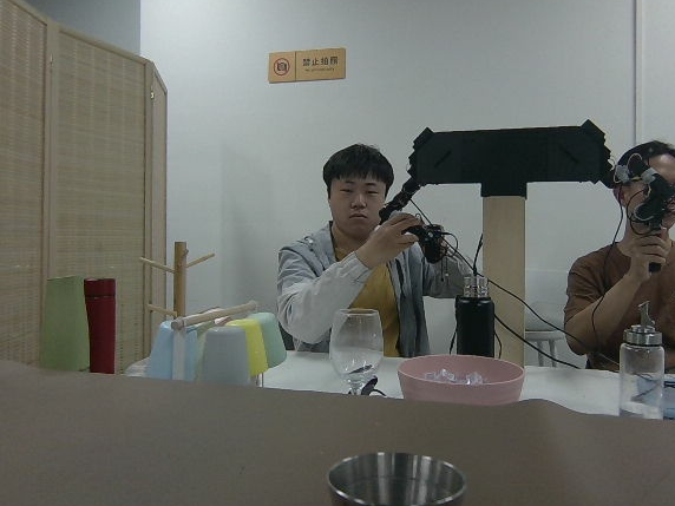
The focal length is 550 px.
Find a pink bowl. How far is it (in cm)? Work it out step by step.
Position in the image: (499, 388)
Endpoints: (397, 374), (522, 384)
Apparent size = sqrt((522 - 397)^2 + (384 - 374)^2) = 125 px
True size ≈ 18.1 cm
Distance from the camera = focal length * true size / apparent size = 550 * 18.1 / 125 = 79.6 cm
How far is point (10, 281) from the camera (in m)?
1.466
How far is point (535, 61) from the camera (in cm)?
248.7
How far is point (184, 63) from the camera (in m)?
2.862
